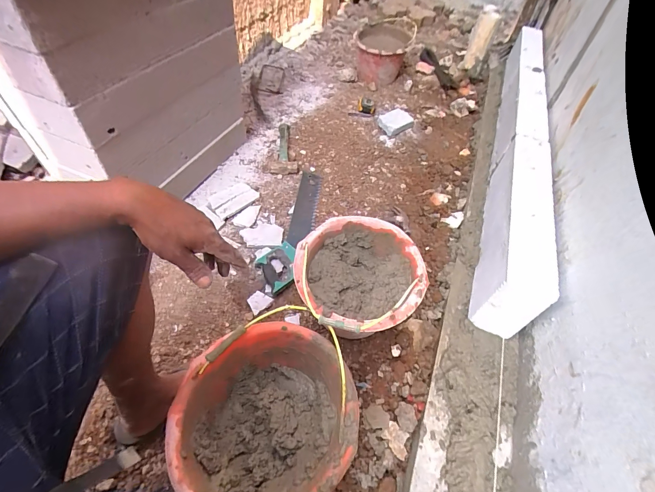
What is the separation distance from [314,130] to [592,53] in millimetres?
999

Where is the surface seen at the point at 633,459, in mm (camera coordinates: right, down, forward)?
(363, 253, 388)

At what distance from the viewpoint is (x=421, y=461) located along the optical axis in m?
0.636

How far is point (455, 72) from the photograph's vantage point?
1.899m

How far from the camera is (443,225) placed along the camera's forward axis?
110.9cm

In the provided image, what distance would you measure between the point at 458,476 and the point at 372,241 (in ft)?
1.680

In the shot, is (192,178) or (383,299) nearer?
(383,299)

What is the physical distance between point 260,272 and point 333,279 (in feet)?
0.900

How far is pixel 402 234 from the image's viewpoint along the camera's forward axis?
2.674 feet

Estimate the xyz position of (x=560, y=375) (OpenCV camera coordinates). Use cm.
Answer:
(42.2, 23.3, 59.0)

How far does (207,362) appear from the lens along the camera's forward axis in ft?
1.779

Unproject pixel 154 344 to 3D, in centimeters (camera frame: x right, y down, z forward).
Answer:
(-40.7, 23.1, 76.9)

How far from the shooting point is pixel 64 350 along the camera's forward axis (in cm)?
35.7

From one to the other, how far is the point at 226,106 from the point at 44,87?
0.582 m

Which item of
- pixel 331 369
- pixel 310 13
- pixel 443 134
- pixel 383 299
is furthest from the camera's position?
pixel 310 13

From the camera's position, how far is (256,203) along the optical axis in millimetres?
1114

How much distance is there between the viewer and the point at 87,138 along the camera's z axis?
73.5 cm

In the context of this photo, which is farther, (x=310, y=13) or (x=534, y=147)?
(x=310, y=13)

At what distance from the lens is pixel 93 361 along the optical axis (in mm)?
382

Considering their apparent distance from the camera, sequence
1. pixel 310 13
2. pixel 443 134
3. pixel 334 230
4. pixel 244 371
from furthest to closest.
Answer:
pixel 310 13
pixel 443 134
pixel 334 230
pixel 244 371

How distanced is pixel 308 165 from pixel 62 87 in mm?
765

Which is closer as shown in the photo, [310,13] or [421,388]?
[421,388]

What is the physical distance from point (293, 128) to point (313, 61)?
88.7cm
